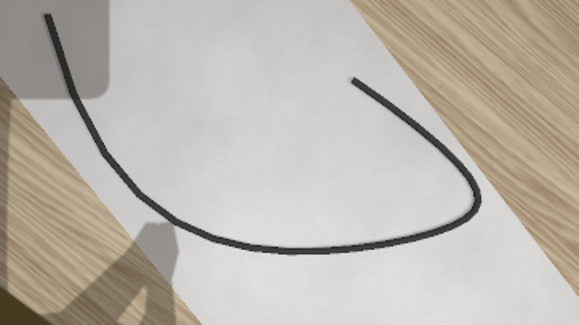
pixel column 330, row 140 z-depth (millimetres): 345
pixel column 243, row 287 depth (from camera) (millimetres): 325
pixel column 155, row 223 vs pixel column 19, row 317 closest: pixel column 155, row 223
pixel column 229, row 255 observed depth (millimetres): 325
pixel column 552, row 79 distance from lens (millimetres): 380
